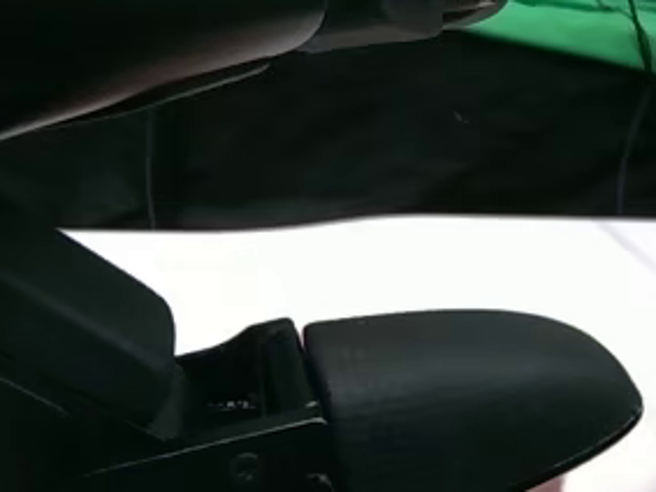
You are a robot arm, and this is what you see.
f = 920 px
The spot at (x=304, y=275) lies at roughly 52.9cm from the camera.
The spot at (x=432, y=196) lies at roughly 95.6cm from the camera.
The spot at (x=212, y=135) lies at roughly 88.5cm from the camera.
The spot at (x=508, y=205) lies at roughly 97.4cm from the camera.
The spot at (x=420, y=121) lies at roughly 92.6cm from the camera.
